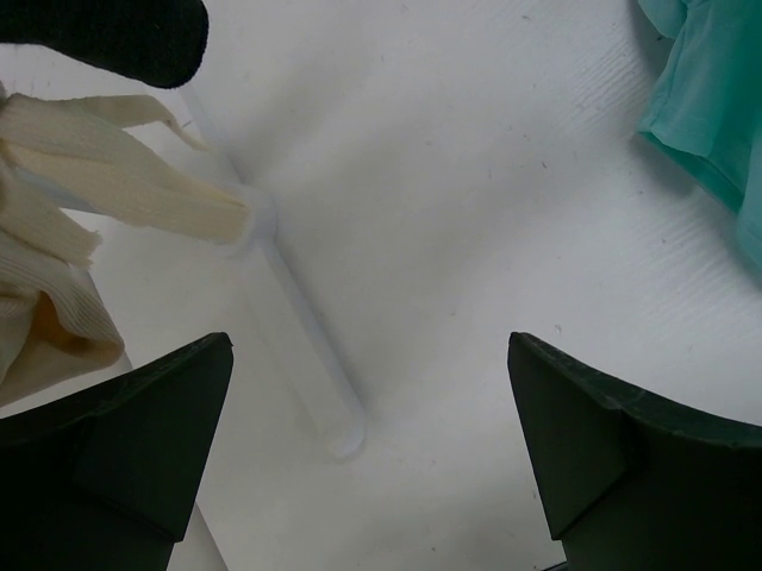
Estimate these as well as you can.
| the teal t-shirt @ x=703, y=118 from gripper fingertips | 188 mm. |
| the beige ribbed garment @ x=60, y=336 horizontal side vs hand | Left. |
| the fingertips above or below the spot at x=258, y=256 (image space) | Below. |
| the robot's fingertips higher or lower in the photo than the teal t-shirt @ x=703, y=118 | Lower. |
